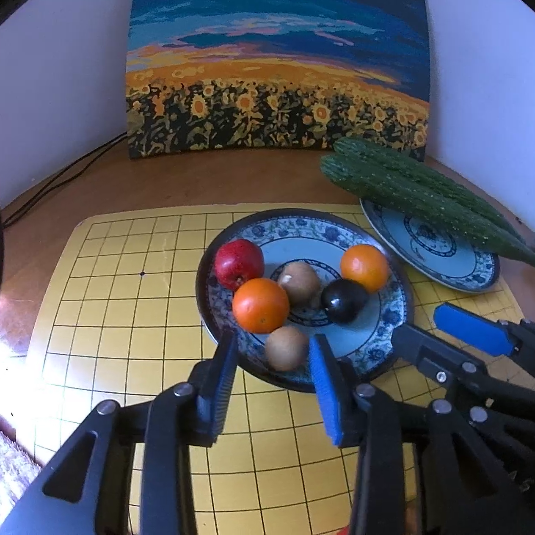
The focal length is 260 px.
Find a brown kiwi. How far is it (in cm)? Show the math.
Location: (299, 279)
Edge pixels: (289, 263), (310, 302)
Apparent span = sqrt((310 - 289)^2 + (302 - 263)^2) = 44 px
Actual span ≈ 2.6 cm
Depth = focal length * actual span / apparent span = 260 * 2.6 / 44 = 15.4 cm
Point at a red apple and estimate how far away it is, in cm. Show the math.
Location: (238, 260)
Edge pixels: (215, 274), (261, 250)
Apparent span = sqrt((261 - 215)^2 + (274 - 250)^2) = 52 px
Actual span ≈ 3.1 cm
Depth = focal length * actual span / apparent span = 260 * 3.1 / 52 = 15.5 cm
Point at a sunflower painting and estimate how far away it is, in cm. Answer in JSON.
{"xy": [229, 65], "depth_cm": 26.1}
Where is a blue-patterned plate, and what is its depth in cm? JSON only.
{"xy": [288, 235], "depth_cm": 20.8}
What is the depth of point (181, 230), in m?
0.211
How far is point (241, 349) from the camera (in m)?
0.139
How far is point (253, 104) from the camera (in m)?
0.299
